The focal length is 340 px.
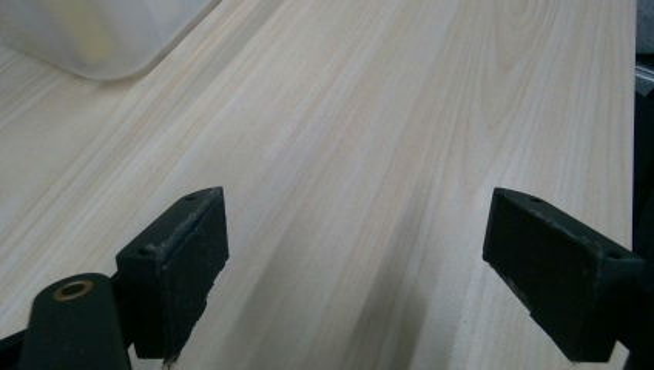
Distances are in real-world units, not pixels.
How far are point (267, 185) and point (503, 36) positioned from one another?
0.163m

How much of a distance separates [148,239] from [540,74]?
20.3 centimetres

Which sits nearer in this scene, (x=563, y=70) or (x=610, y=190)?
(x=610, y=190)

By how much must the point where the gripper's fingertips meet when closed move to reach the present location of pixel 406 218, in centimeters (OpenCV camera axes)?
(2.3, 0.6, 2.6)

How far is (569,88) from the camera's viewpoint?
178mm

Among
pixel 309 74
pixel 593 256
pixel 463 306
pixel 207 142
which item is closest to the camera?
pixel 593 256

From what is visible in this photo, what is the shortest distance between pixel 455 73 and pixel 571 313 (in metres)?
0.140

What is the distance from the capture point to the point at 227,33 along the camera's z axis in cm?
18.0

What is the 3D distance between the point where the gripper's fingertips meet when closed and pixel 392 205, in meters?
0.033

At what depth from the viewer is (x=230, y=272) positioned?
0.125 m

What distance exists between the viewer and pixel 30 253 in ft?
0.406

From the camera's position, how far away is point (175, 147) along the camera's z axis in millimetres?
147

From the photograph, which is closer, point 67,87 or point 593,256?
point 593,256

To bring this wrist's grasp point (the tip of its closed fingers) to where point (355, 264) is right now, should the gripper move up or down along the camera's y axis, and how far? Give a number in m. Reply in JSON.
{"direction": "down", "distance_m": 0.023}

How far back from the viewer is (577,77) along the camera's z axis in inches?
7.17

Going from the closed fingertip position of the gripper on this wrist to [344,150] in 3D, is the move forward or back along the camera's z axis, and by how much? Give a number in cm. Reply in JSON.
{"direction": "forward", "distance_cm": 3.8}

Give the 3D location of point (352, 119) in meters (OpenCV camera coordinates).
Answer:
(0.012, -0.031, 0.160)

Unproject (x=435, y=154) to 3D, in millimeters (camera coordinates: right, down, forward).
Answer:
(50, -14, 154)

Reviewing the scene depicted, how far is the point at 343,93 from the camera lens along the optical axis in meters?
0.167

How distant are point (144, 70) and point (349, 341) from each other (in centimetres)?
15.6

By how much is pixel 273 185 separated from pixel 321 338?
0.063 meters

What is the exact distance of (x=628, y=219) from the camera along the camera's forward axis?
145 mm

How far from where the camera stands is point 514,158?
15.6 centimetres

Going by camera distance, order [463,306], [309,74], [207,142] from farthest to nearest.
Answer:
[309,74], [207,142], [463,306]

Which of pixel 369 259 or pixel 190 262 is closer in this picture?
pixel 190 262

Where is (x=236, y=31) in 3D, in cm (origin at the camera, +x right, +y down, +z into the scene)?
(-4.9, -8.3, 18.1)

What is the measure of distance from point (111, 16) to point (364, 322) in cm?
15.0
